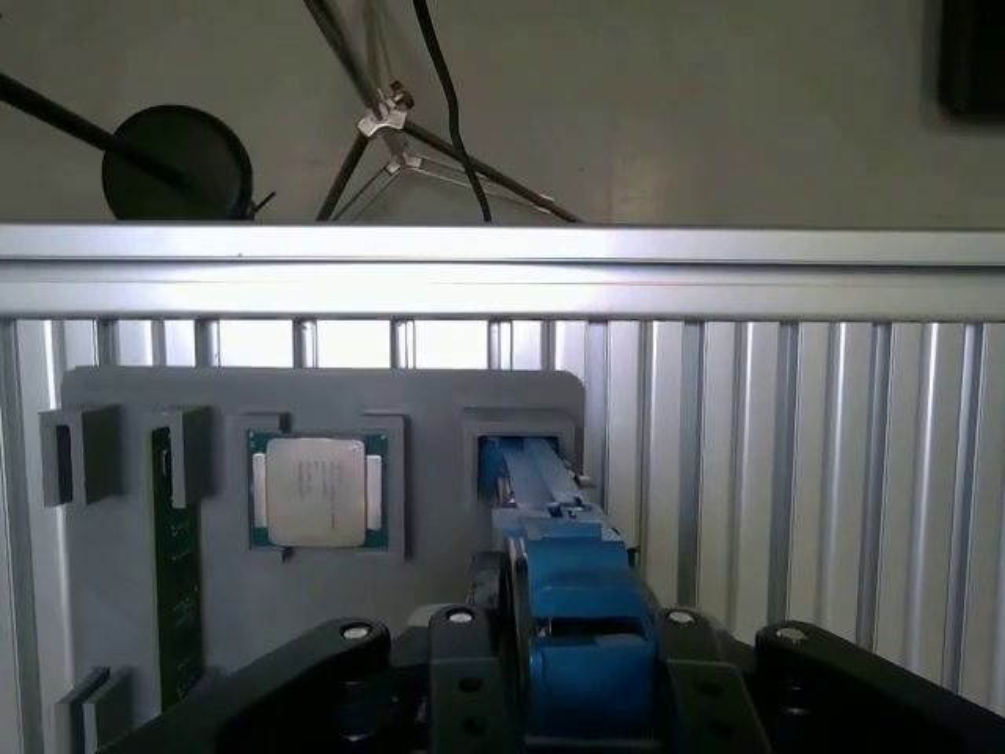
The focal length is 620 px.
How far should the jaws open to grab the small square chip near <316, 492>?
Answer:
5 cm
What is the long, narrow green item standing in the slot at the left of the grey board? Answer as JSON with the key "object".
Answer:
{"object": "memory stick"}
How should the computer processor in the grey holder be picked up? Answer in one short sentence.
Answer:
Hold it gently by its edges and avoid touching the contacts underneath.
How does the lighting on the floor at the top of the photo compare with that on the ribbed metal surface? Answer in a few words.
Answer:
The floor is dimmer.
